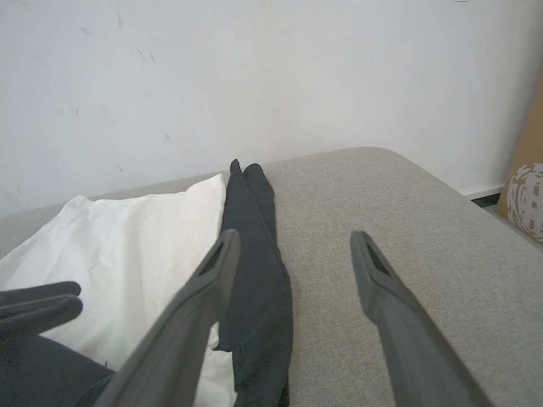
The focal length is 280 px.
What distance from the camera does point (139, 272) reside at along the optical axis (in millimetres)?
292

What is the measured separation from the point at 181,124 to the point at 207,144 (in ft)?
0.215

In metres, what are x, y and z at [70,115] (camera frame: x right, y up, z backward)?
(-0.397, 0.175, -0.576)

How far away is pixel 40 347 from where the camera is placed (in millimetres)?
207

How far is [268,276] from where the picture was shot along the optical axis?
0.251 meters

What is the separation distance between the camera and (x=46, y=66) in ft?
1.726

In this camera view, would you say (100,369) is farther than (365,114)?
No

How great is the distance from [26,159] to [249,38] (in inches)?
20.74

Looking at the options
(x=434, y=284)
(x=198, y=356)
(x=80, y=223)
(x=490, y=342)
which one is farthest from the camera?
(x=80, y=223)

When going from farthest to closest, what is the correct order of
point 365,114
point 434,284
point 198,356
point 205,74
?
point 365,114 > point 205,74 > point 434,284 > point 198,356

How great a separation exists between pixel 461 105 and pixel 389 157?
0.346m

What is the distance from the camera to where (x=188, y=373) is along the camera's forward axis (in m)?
0.066

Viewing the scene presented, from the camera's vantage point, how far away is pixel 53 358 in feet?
0.652

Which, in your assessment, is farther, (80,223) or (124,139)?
(124,139)

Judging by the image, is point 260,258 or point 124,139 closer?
point 260,258

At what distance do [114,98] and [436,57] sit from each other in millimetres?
687

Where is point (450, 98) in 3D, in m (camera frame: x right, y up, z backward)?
(0.436, 0.259, -0.637)

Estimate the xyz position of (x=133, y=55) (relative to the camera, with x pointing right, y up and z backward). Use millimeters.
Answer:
(-256, 276, -532)

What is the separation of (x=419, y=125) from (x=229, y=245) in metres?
0.719

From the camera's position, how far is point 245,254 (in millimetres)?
279

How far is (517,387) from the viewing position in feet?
0.533

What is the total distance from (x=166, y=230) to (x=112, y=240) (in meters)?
0.063

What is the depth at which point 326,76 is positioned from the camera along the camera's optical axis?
0.584 m
